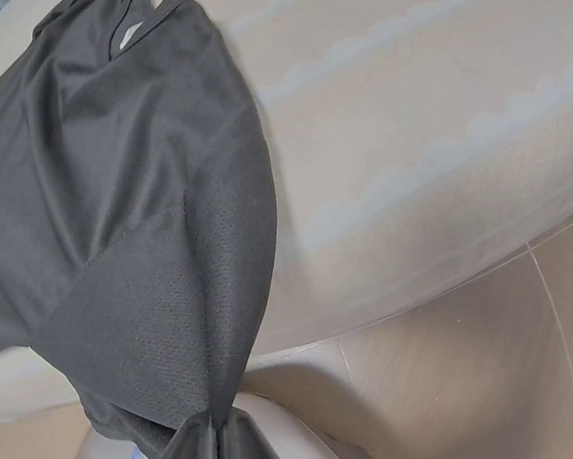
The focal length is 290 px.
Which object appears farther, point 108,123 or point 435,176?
point 108,123

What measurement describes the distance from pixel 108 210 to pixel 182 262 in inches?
2.28

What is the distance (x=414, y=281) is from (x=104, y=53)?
29.3 cm

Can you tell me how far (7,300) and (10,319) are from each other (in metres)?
0.01

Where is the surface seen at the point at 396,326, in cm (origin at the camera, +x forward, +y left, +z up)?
(49.4, -19.9, -16.3)

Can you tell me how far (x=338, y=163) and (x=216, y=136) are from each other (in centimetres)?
5.8

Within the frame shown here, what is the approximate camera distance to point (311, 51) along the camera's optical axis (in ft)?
0.51

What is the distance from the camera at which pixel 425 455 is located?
426mm

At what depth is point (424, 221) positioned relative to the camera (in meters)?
0.14

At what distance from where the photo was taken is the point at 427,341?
48.3 cm

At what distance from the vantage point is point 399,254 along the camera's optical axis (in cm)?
14.6

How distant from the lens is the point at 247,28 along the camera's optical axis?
0.18 meters

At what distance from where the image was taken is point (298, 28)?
165 mm

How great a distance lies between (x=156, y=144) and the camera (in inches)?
5.83

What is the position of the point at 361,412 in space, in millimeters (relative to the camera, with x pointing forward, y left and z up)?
(477, -153, -324)

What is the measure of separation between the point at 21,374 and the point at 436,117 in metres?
0.31

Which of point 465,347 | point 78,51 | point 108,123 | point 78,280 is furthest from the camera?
point 465,347

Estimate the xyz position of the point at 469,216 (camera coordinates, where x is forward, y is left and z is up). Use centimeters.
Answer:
(14.4, -9.5, 0.8)

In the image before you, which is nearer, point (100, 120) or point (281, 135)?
point (281, 135)

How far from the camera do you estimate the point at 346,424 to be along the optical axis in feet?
1.54

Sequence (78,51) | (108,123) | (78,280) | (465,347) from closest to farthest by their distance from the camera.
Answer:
(78,280) < (108,123) < (78,51) < (465,347)

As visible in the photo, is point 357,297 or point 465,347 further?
point 465,347

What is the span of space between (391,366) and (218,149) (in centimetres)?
50.4
